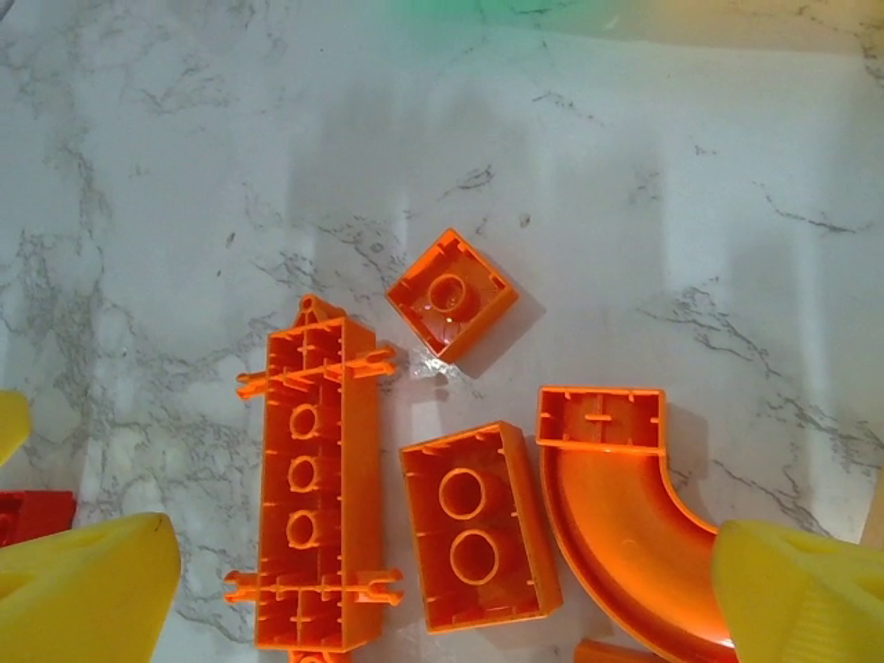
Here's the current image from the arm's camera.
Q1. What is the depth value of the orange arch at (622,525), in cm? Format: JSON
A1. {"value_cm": 13.4}

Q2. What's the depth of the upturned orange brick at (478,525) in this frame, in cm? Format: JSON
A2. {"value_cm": 14.8}

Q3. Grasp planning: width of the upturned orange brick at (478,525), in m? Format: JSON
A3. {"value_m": 0.034}

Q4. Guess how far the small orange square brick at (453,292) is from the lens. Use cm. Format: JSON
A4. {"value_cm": 17.7}

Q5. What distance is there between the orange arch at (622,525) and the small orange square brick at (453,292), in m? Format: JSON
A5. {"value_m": 0.085}

